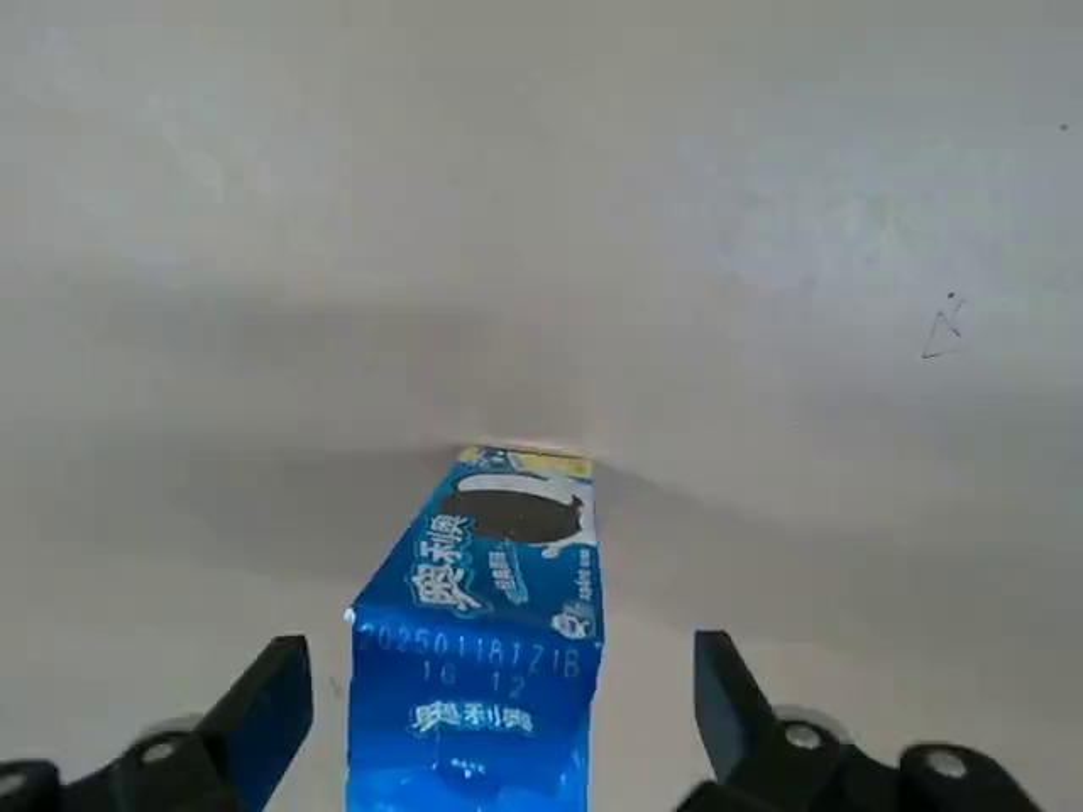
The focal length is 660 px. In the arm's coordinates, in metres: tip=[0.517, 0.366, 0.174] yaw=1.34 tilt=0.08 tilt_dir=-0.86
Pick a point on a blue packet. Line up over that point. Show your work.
Blue packet: pixel (481, 643)
Spot straight below the gripper: (509, 631)
Error right in the picture ≈ -0.006 m
Error up in the picture ≈ 0.001 m
Picture right, in the arm's axes = (cos(yaw), sin(yaw)) = (cos(1.34), sin(1.34)) = (0.229, 0.973)
Picture up, in the arm's axes = (-sin(yaw), cos(yaw)) = (-0.973, 0.229)
Move = error right × picture right + error up × picture up = -0.006 × (0.229, 0.973) + 0.001 × (-0.973, 0.229) = (-0.002, -0.006) m
Target = tip + move = (0.517, 0.366) + (-0.002, -0.006) = (0.515, 0.360) m
Length of the move = √((-0.002)² + (-0.006)²) = 0.006 m
Lined up to begin with (within 0.02 m)? 0.006 < 0.02, so yes
